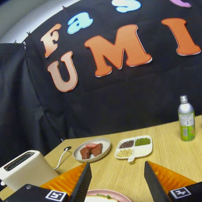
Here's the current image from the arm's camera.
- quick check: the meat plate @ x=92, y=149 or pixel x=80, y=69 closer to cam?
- Looks like the meat plate @ x=92, y=149.
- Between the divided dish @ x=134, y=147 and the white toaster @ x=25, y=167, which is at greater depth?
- It would be the divided dish.
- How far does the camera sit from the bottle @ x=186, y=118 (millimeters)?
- The bottle @ x=186, y=118 sits about 346 mm away.
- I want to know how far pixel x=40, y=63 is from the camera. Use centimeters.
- It's about 104.0 cm away.
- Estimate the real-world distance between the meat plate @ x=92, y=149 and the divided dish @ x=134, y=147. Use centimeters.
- My estimate is 21.1 cm.
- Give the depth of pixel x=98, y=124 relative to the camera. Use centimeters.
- Depth: 92.3 cm.
